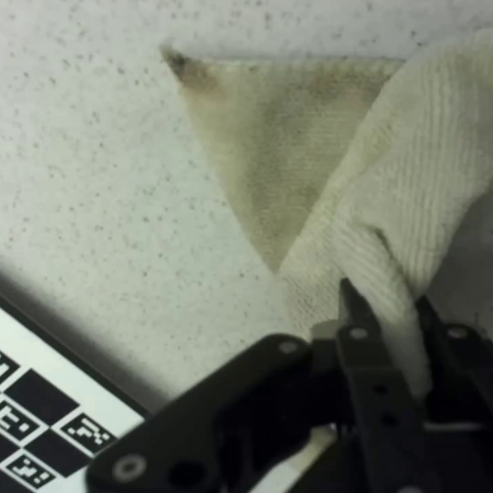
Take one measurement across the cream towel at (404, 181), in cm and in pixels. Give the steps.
Real span ≈ 10.2 cm
Endpoints: (396, 59), (418, 394)
Span in pixels = √((418 − 396)² + (394 − 59)²) = 336 px
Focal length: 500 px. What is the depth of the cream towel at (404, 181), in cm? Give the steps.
Distance = focal length × real span / span in pixels = 500 × 10.2 / 336 = 15.2 cm
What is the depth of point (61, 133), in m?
0.190
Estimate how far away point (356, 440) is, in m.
0.088
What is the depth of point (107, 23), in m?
0.166
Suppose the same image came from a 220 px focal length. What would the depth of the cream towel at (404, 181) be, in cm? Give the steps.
Distance = focal length × real span / span in pixels = 220 × 10.2 / 336 = 6.7 cm
